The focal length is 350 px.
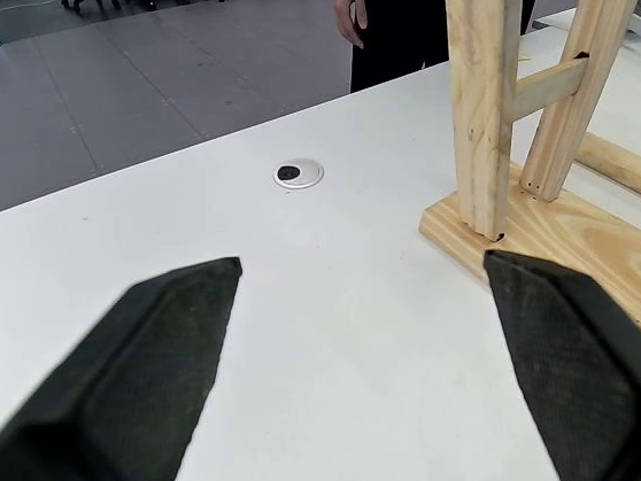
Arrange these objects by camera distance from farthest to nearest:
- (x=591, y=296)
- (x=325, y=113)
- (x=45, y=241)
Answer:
(x=325, y=113) > (x=45, y=241) > (x=591, y=296)

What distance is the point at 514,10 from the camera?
0.177 m

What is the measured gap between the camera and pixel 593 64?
24.0 cm

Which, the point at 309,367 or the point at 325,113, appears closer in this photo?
the point at 309,367

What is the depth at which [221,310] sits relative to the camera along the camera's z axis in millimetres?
90

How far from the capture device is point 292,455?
8.46 inches

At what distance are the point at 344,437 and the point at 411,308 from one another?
11.2cm

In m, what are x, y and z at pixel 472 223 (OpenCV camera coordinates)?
(0.132, -0.015, 0.293)

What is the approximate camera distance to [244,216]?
1.187 ft

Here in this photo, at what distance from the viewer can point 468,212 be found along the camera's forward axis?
11.41 inches

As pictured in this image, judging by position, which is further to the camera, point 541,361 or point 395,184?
point 395,184

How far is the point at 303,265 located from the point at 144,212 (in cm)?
17.8

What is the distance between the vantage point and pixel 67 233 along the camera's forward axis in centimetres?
35.0

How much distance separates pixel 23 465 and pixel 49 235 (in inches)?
14.81

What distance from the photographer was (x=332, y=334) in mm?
269

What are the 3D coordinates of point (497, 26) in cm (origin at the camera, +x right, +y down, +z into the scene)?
(9.5, -11.4, 18.2)

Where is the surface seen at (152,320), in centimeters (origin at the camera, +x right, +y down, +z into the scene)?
(-3.0, 1.5, 6.5)

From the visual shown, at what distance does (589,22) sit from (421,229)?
195 mm

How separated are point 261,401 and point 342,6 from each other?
75.1 centimetres

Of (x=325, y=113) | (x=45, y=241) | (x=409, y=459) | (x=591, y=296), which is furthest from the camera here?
(x=325, y=113)

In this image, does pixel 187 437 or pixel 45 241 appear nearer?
pixel 187 437

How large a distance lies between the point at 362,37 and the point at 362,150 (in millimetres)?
482

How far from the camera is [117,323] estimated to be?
6.3 centimetres
